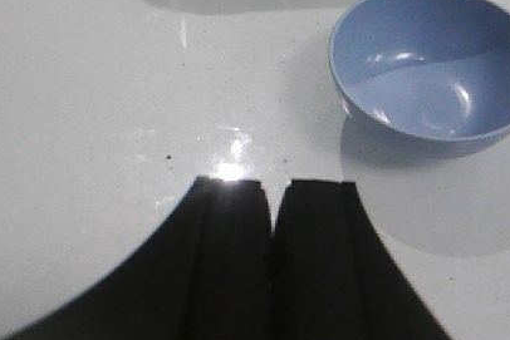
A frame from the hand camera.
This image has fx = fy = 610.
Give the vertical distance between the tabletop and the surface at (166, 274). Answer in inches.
10.5in
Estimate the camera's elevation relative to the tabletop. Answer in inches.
13.7in
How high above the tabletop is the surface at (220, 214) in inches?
10.0in
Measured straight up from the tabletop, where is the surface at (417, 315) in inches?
10.5in
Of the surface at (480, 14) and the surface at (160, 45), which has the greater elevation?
the surface at (480, 14)
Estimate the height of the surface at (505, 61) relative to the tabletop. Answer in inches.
1.3in
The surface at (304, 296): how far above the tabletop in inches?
10.5in
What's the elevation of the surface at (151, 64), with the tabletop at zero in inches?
0.0in
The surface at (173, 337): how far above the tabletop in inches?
10.8in
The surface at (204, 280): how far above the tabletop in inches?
10.4in
